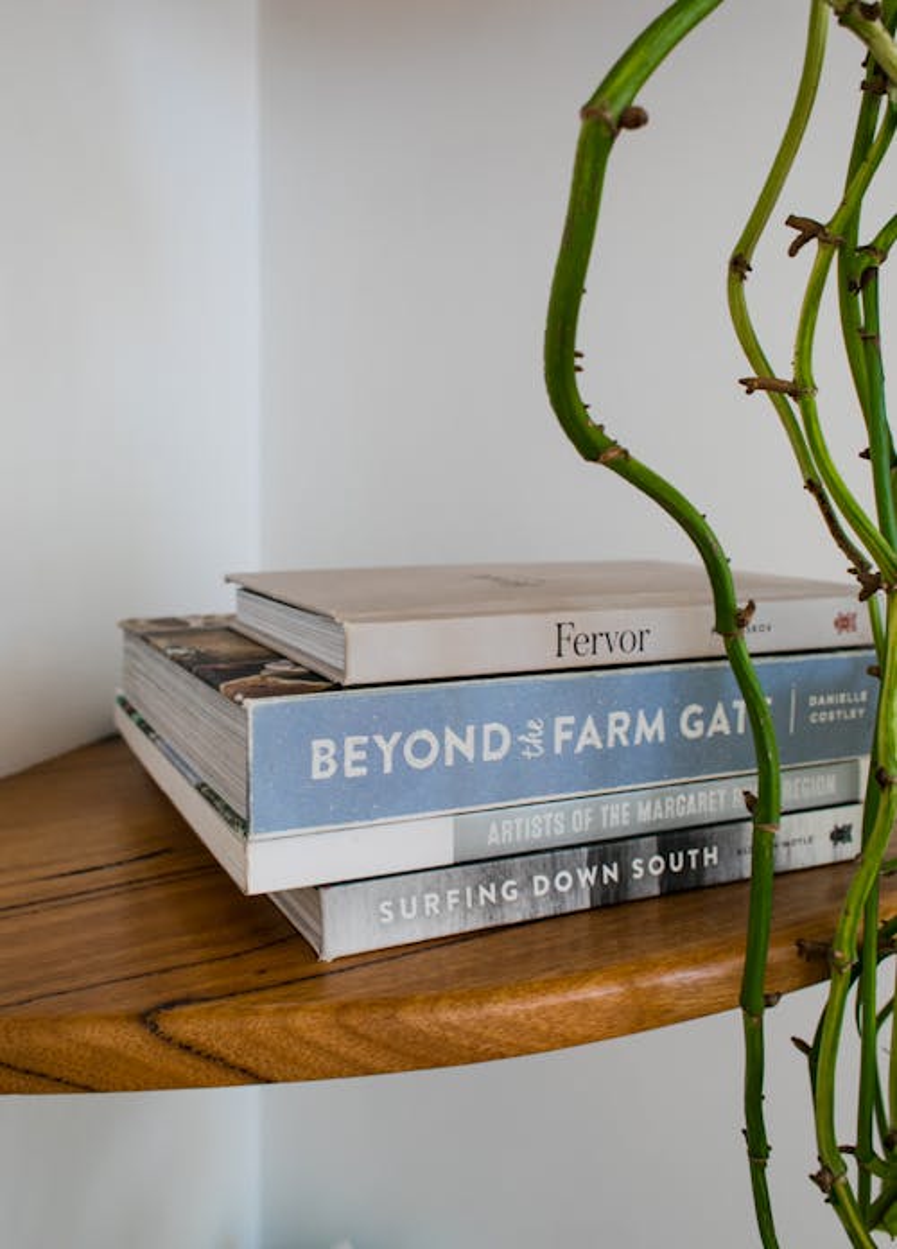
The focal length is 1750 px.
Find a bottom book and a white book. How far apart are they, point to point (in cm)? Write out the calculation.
Bottom book: pixel (555, 883), depth ≈ 72.1 cm
White book: pixel (465, 829), depth ≈ 70.4 cm
Gap across the image ≈ 4.4 cm
Depth gap = 72.1 - 70.4 = 1.7 cm
Distance = √(gap across the image² + depth gap²) = √(4.4² + 1.7²) = 4.7 cm
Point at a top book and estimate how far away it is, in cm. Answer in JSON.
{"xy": [524, 616], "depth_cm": 71.6}
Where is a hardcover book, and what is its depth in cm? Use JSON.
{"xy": [467, 725], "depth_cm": 70.3}
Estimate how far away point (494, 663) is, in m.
0.710
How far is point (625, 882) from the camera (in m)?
0.738
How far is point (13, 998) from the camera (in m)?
0.628
